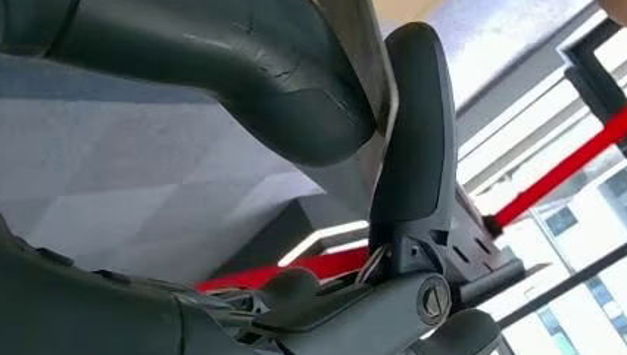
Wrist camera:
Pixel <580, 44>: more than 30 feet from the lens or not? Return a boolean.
false

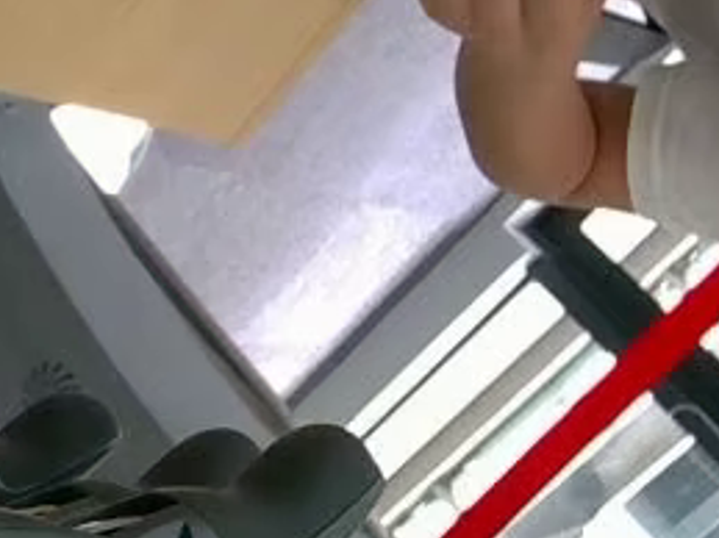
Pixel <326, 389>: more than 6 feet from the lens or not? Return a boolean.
true

